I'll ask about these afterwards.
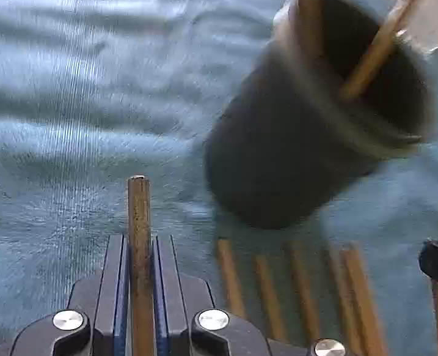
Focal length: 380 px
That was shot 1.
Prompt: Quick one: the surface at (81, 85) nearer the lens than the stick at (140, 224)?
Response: No.

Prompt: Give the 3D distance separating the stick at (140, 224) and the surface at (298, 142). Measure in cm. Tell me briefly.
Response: Close to 6.8 cm.

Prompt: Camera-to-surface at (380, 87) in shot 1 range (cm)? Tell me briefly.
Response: Looks like 17.5 cm.

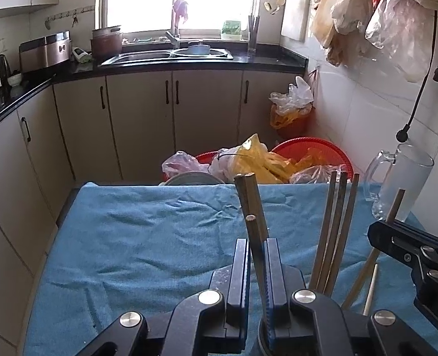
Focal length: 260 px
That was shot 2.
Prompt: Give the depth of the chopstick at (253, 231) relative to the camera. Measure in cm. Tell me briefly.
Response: Around 13.9 cm.

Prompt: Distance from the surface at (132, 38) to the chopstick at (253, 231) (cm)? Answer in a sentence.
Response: They're about 196.9 cm apart.

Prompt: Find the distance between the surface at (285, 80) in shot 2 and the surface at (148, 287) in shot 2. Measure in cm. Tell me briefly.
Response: 125.9 cm

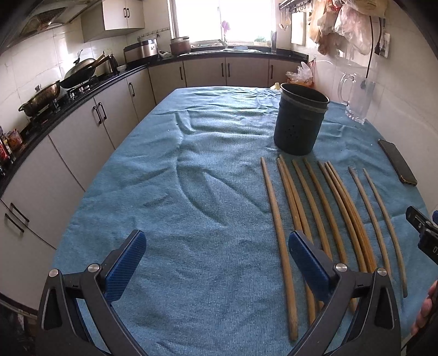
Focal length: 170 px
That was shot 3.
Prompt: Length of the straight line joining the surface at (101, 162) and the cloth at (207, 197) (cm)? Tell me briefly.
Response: Best guess: 101.8 cm.

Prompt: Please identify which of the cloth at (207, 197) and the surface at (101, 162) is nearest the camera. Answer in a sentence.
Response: The cloth at (207, 197) is closer to the camera.

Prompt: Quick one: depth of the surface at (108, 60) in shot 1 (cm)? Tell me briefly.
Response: Depth: 21.7 cm.

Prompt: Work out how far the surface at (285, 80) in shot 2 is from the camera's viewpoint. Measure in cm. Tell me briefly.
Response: Close to 128.3 cm.

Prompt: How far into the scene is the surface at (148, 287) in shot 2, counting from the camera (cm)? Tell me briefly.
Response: About 32.4 cm from the camera.

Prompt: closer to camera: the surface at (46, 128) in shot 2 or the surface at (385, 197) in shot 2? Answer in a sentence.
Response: It looks like the surface at (385, 197) in shot 2 is nearer.

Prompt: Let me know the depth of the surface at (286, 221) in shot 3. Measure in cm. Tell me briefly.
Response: About 18.0 cm.

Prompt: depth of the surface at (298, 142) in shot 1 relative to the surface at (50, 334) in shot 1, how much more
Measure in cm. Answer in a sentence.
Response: It's 7.5 cm deeper.

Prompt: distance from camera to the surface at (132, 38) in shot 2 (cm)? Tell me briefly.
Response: Somewhere near 164.7 cm.

